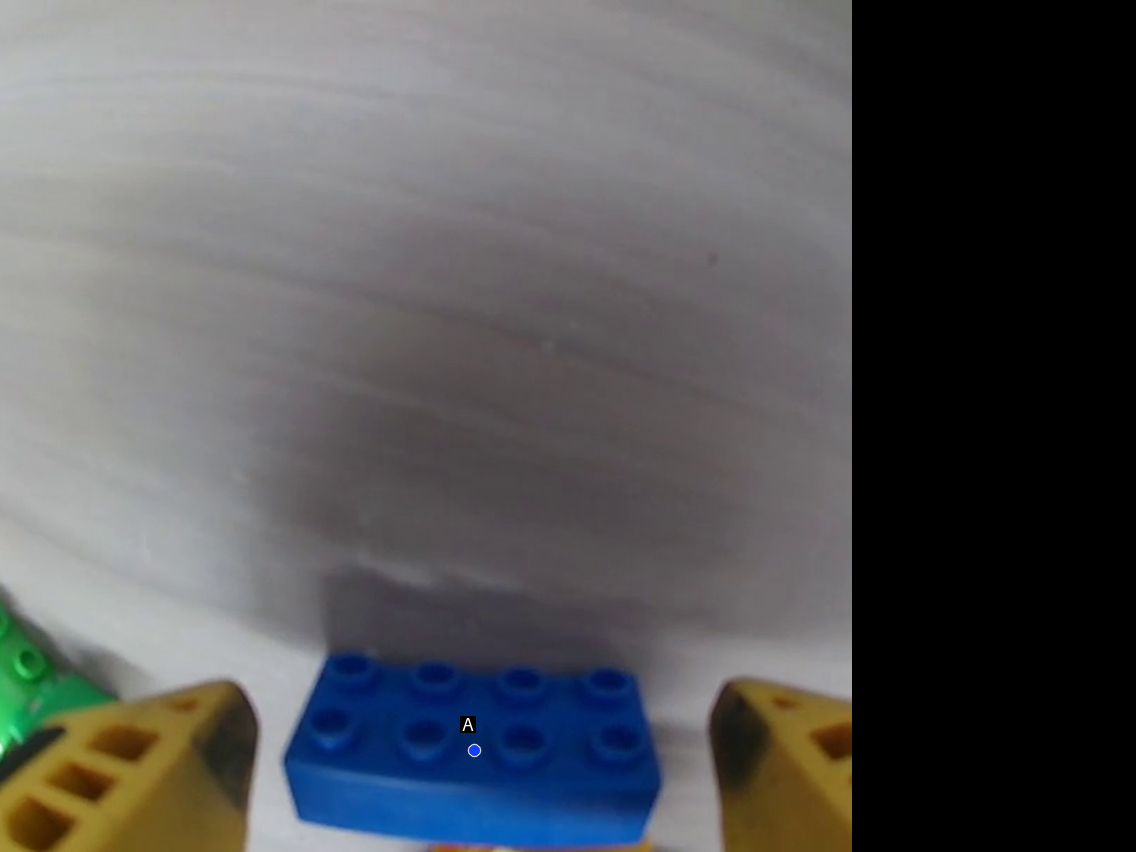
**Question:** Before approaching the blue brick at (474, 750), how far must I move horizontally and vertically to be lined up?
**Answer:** 5 millimeters left, 2 millimeters down

